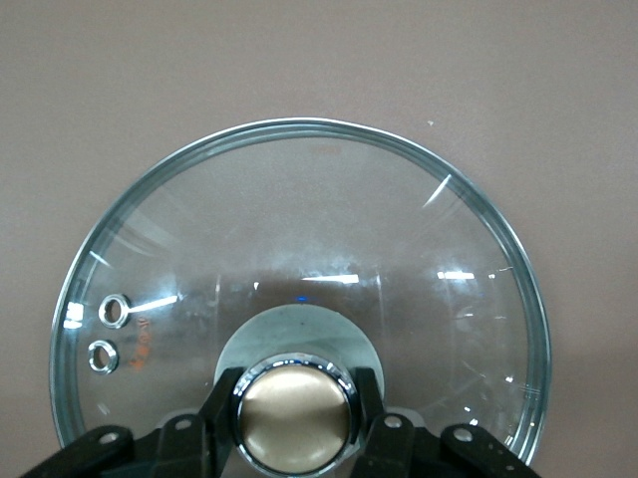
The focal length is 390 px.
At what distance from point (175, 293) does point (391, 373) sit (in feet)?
0.369

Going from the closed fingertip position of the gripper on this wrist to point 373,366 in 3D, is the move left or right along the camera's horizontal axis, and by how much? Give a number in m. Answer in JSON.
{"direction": "right", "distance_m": 0.031}

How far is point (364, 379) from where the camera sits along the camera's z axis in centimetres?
14.6

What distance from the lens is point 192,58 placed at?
0.639 ft

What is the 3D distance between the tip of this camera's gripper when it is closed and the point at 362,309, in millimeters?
50

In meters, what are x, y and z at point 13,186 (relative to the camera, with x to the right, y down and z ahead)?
(-0.154, -0.028, 0.191)

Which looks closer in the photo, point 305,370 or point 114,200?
point 305,370

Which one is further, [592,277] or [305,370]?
[592,277]

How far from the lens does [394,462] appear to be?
0.296 feet

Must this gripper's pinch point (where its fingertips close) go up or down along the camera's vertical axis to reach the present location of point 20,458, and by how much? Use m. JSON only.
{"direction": "down", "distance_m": 0.043}

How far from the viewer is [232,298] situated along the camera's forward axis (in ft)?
0.610

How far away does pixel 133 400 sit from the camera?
18.6cm

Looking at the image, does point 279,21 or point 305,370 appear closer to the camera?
point 305,370

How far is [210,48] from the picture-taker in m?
0.195

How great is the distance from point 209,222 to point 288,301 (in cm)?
5.4

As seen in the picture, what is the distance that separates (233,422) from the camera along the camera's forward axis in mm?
128

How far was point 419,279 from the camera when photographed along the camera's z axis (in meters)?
0.193

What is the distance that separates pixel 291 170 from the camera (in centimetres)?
19.1

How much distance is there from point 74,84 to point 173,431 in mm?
178

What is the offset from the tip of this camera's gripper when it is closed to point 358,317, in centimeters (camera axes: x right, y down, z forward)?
(2.8, -2.6, 2.6)

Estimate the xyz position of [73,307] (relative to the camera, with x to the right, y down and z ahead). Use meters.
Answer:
(-0.120, 0.031, 0.184)

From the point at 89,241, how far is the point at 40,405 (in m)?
0.084

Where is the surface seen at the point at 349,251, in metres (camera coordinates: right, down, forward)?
(0.013, 0.004, 0.189)

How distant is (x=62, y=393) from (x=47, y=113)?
13.9 cm

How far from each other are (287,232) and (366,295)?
1.94 inches
